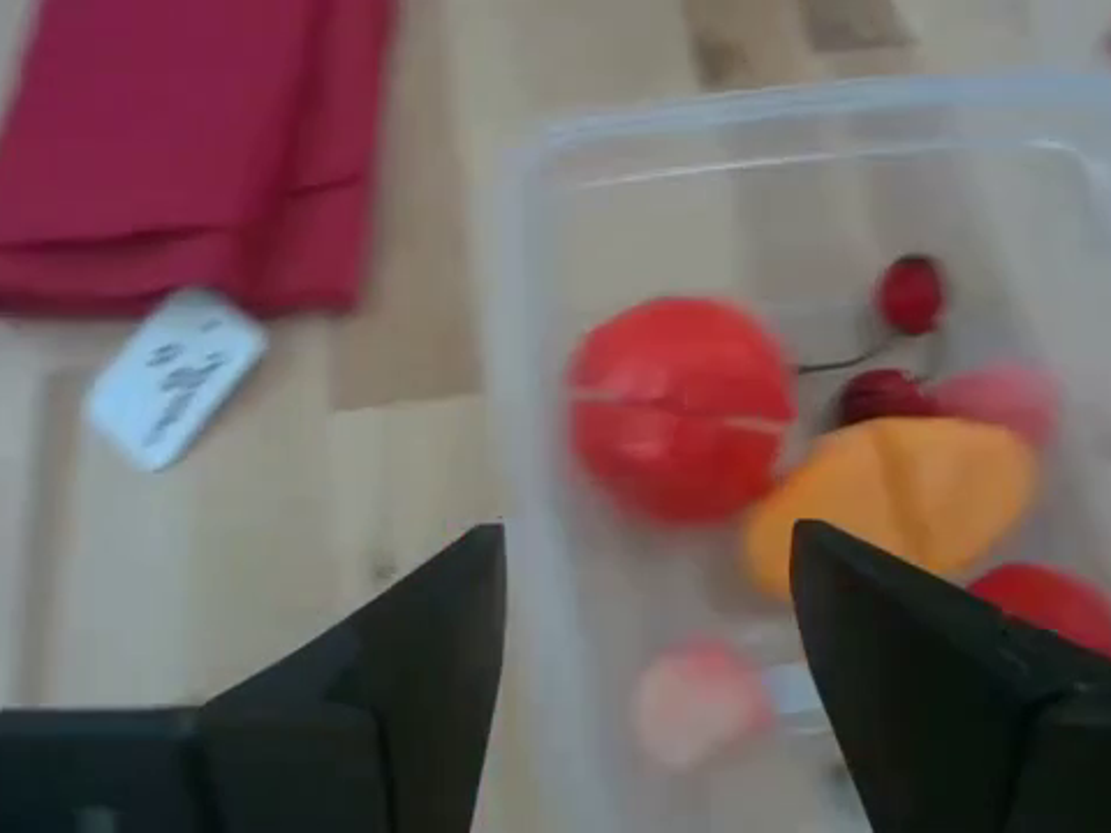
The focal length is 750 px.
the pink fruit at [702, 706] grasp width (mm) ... 35
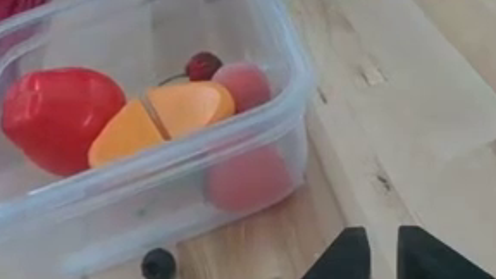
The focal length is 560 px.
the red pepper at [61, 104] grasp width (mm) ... 51
